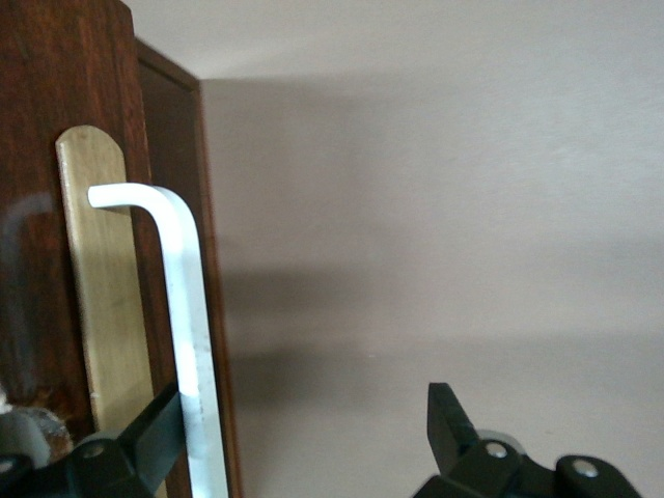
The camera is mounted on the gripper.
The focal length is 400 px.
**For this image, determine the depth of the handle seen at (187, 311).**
About 0.126 m

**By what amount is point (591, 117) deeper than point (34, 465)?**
About 0.142 m

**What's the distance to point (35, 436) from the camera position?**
About 0.115 m

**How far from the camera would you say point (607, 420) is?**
About 0.258 m

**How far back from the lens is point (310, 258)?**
About 0.285 m

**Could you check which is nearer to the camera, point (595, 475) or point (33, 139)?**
Point (595, 475)

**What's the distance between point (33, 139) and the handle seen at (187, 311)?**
About 0.073 m

